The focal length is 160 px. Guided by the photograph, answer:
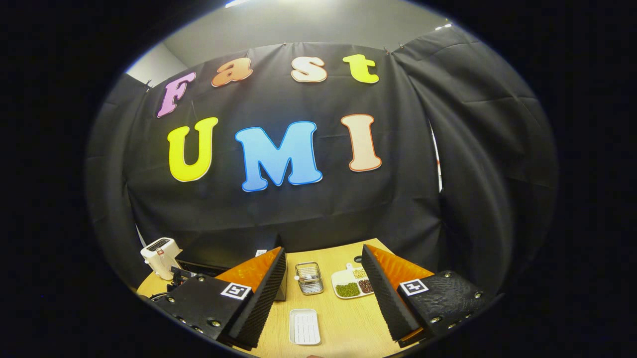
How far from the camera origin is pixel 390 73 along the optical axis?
672 millimetres

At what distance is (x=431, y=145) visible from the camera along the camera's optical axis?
2.244 ft

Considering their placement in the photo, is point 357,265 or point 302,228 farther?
point 302,228

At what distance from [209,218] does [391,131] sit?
99.8 cm

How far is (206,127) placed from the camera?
55.4 cm

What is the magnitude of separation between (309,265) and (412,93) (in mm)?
1073

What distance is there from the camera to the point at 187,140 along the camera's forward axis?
1.766 ft

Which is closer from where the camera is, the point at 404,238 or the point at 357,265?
the point at 357,265

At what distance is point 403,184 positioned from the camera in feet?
2.361

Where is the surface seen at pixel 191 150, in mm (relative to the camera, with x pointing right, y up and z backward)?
(-592, 168, -549)

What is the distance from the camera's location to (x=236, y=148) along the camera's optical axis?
1.959 ft

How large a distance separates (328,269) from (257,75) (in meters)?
1.040

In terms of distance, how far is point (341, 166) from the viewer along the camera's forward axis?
0.681 meters

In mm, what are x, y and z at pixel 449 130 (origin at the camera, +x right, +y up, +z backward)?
(639, 291, -546)

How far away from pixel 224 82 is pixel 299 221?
0.872 metres

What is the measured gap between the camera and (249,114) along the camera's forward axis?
23.44 inches

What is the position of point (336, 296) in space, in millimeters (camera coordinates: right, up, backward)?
(53, -398, -372)

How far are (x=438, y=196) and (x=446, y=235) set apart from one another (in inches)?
10.55

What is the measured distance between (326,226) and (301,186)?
235 mm

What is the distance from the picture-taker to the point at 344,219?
2.284 ft
